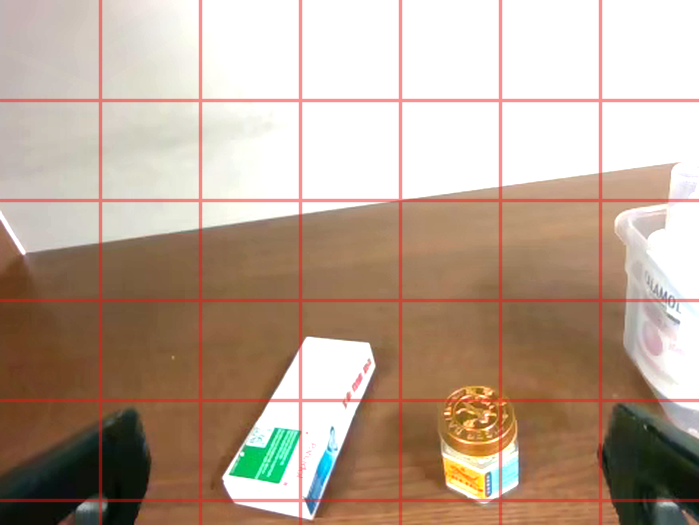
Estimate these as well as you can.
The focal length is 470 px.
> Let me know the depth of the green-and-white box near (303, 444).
around 26.7 cm
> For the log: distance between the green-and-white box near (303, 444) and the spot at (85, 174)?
around 54.0 cm
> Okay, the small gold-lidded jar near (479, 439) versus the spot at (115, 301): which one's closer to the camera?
the small gold-lidded jar near (479, 439)
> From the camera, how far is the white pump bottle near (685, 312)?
around 22.6 cm
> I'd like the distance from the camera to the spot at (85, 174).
around 64.2 cm
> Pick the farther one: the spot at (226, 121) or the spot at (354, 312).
the spot at (226, 121)
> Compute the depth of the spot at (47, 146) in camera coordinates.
around 62.8 cm
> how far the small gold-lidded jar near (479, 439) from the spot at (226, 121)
around 49.8 cm
